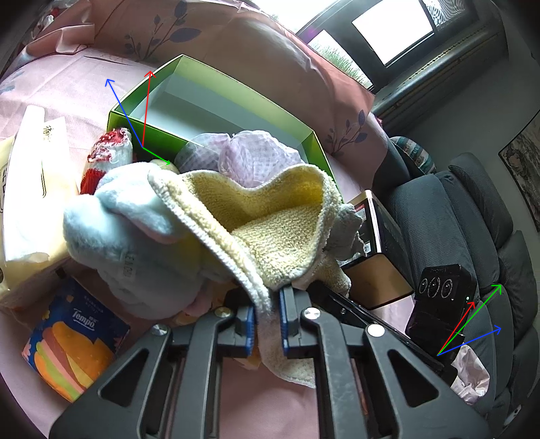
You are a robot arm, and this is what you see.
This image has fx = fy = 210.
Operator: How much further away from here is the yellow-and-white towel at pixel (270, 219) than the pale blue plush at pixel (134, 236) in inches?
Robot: Just about 1.9 inches.
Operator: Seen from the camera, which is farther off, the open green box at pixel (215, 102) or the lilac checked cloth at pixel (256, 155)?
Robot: Looks like the open green box.
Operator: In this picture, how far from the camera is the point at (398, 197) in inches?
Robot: Roughly 32.0 inches.
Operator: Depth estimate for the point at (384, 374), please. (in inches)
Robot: Close to 1.8 inches.
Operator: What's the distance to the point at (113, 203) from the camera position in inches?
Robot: That's 2.8 inches.
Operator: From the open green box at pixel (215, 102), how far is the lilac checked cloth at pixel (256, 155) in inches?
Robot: ~9.1 inches
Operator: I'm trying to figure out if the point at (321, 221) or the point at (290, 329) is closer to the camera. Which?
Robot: That's the point at (290, 329).
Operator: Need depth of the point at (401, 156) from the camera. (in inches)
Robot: Close to 34.0 inches.
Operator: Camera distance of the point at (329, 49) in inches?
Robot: The point at (329, 49) sits about 35.8 inches away.
